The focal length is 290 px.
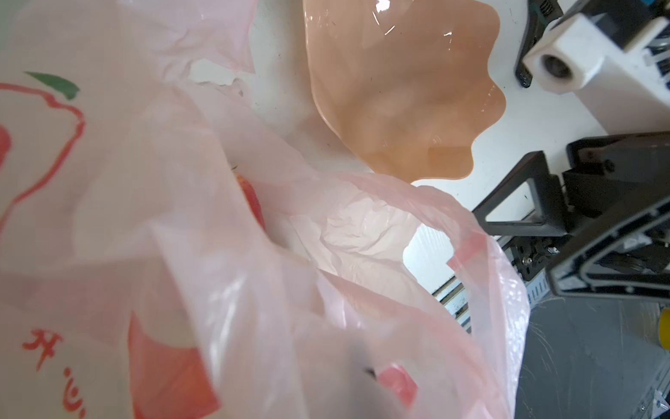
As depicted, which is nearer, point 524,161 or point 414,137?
point 524,161

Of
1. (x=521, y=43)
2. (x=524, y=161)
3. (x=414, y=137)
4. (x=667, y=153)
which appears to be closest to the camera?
(x=667, y=153)

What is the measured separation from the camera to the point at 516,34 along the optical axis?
0.420 m

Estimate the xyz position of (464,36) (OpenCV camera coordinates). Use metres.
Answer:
(0.162, -0.203, 0.339)

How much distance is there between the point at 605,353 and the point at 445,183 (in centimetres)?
49.8

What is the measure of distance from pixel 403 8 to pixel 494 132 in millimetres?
211

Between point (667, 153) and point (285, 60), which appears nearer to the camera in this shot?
point (667, 153)

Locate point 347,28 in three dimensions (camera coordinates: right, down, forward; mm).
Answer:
(14, -188, 308)

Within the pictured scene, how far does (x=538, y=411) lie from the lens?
1.513 feet

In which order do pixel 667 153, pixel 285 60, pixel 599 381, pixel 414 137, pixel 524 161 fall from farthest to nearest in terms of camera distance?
pixel 599 381
pixel 414 137
pixel 285 60
pixel 524 161
pixel 667 153

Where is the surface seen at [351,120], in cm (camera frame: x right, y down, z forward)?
(2.0, -9.6, 32.5)

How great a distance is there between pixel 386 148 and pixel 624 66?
21.6cm

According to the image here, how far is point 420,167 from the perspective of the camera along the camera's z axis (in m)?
0.321

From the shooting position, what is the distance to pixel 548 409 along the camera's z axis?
0.472m

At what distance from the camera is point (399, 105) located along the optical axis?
342 millimetres

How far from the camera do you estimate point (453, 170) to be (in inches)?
12.07

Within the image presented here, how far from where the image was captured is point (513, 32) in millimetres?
417

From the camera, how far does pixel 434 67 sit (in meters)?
0.358

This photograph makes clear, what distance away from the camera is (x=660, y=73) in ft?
0.459

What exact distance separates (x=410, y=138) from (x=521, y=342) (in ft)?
0.821

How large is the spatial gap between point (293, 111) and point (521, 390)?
51.7 cm

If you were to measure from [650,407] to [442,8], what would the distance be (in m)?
0.888
